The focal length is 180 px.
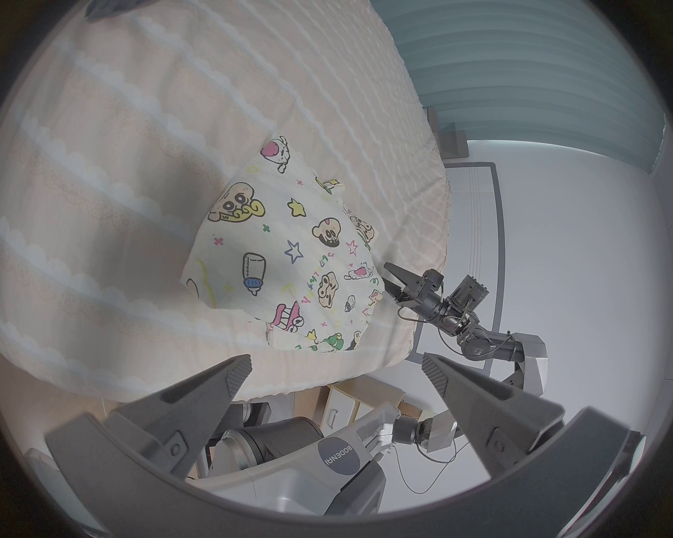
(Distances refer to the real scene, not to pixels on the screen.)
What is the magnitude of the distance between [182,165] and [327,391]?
1280 mm

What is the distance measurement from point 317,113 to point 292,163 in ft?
0.456

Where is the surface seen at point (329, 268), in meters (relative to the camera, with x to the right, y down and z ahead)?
(-0.009, 0.000, 0.245)

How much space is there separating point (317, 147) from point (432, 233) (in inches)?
25.38

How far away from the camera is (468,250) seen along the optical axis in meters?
0.960

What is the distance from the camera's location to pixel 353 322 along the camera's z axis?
0.983 ft

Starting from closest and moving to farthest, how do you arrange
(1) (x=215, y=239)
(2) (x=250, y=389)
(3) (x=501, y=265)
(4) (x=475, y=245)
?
1. (1) (x=215, y=239)
2. (2) (x=250, y=389)
3. (3) (x=501, y=265)
4. (4) (x=475, y=245)

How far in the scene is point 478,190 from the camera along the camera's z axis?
1018mm

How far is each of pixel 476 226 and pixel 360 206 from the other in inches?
41.74

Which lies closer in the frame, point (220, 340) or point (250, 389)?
point (220, 340)

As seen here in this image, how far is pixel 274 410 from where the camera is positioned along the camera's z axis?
0.462 meters

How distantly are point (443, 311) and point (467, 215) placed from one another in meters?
1.048

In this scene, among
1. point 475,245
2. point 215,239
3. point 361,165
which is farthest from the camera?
point 475,245

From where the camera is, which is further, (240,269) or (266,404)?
(266,404)

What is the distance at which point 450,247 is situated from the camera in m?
1.028

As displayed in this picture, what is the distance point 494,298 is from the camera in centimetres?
79.8

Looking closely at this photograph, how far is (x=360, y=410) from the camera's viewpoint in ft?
2.705

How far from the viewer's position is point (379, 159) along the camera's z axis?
1.326ft

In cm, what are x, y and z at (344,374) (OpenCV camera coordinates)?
(1.9, 25.1, 39.5)

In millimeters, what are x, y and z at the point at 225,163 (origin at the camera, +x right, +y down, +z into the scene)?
(-111, -107, 150)

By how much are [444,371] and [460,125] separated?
1.948m

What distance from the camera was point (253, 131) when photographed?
0.540 ft

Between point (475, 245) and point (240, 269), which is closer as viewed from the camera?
point (240, 269)
